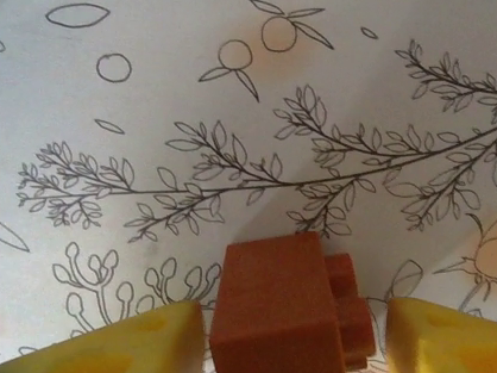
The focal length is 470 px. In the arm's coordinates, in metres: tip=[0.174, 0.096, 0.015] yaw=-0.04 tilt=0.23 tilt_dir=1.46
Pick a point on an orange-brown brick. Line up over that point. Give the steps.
Orange-brown brick: at (290, 330)
Where the gripper would land: (295, 322)
Gap right in the image: about -0.001 m
Gap up in the image: about 0.012 m
Image right, in the arm's axes = (cos(yaw), sin(yaw)) = (cos(-0.04), sin(-0.04)) = (0.999, -0.040)
Image up, in the arm's axes = (-sin(yaw), cos(yaw)) = (0.040, 0.999)
Move = gap right * image right + gap up * image up = -0.001 * (0.999, -0.040) + 0.012 * (0.040, 0.999) = (-0.001, 0.012) m
Goal = tip + move = (0.174, 0.096) + (-0.001, 0.012) = (0.173, 0.108) m
Distance to move = sqrt((-0.001)^2 + 0.012^2) = 0.012 m
Lined up already (within 0.02 m)? 0.012 < 0.02, so yes
